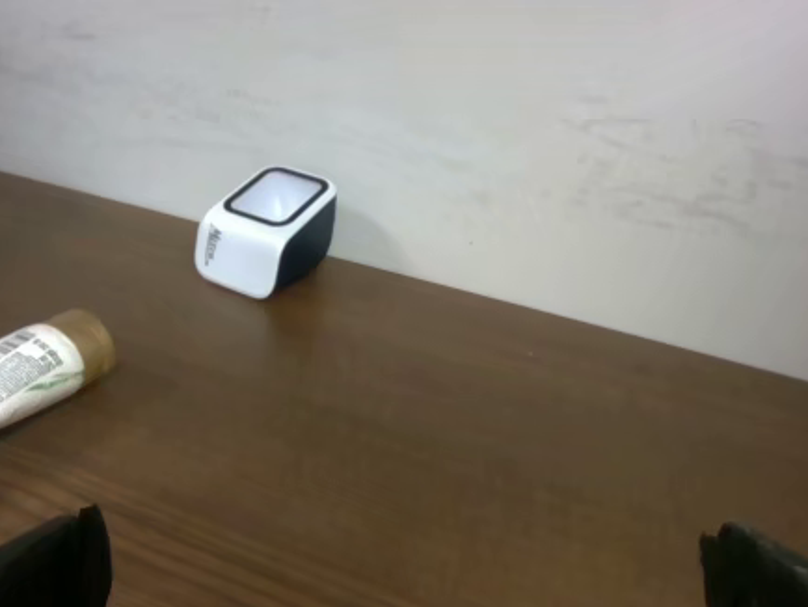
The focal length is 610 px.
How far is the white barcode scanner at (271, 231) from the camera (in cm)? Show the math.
Physical size ≈ 14.6 cm
Edge pixels: (209, 279), (332, 185)
Size in the image = sqrt((332 - 209)^2 + (279 - 185)^2) = 155 px
Distance = focal length * physical size / size in the image = 610 * 14.6 / 155 = 57.5 cm
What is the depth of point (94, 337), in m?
0.388
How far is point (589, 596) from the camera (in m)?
0.316
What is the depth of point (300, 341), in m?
0.495
